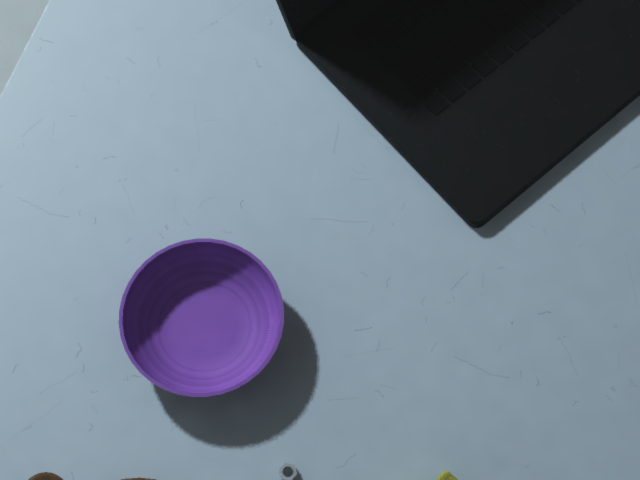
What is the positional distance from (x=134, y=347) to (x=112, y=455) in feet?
0.28

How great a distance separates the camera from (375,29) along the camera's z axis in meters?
1.16

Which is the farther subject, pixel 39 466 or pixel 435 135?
pixel 435 135

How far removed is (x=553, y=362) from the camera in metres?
1.07

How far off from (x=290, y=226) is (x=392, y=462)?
21.6cm

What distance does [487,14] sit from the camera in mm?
1165

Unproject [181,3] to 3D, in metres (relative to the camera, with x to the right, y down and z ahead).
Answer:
(-0.124, -0.212, 1.182)

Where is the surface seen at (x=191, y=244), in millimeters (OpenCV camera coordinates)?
(-104, 4, 1070)

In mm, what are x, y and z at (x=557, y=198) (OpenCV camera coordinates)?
(202, -35, 1119)

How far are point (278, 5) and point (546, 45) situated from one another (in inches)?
9.35

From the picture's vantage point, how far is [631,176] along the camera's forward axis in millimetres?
1126

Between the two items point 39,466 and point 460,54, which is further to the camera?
point 460,54

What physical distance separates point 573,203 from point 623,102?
0.332ft

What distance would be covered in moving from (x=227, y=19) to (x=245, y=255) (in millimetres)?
237

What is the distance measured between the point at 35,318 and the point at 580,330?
447mm

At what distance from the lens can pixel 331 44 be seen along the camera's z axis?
115.5 centimetres

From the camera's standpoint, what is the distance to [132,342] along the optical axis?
3.449 ft

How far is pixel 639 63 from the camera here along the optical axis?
3.773ft

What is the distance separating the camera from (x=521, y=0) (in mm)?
1170

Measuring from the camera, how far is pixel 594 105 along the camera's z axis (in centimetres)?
113.6
